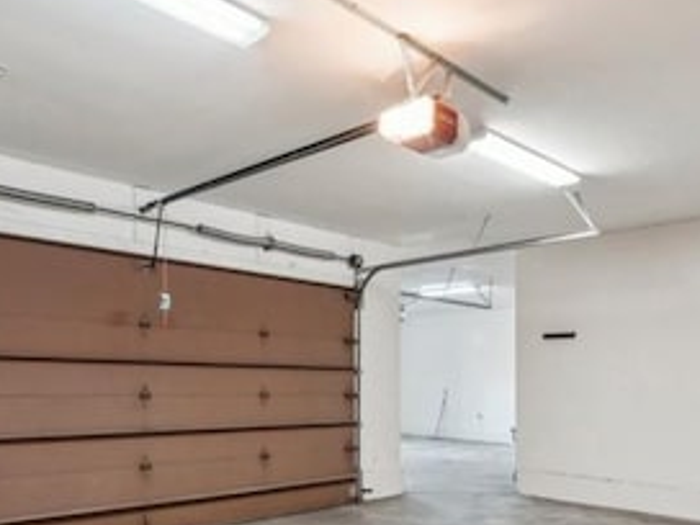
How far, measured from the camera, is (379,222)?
253 inches

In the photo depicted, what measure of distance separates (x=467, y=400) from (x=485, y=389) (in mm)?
498

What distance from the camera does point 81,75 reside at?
3538 mm

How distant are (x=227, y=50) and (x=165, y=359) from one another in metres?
3.05

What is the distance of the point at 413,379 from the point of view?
45.5 feet

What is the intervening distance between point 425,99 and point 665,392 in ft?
14.2

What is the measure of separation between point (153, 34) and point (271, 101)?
780 mm

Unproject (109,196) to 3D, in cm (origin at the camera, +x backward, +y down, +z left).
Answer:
(-539, -47, 187)

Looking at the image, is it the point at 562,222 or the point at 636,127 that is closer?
the point at 636,127

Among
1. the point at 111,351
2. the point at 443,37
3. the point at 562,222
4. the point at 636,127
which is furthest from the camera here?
the point at 562,222

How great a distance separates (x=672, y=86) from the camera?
10.9 ft

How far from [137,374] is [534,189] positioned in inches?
138

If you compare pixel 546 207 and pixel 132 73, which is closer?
pixel 132 73

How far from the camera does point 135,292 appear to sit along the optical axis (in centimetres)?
539

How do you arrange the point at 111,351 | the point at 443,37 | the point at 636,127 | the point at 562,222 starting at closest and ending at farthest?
1. the point at 443,37
2. the point at 636,127
3. the point at 111,351
4. the point at 562,222

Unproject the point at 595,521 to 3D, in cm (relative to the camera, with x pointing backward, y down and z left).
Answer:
(-540, 234, -223)

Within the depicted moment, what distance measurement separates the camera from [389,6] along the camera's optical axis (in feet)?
9.05

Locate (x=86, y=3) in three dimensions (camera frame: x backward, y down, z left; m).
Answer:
(-2.87, -1.02, 1.05)

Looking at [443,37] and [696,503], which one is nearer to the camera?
[443,37]

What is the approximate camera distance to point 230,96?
3687mm

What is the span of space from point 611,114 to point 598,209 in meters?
2.12

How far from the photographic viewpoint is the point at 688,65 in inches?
123

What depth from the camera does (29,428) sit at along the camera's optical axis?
4.70 metres
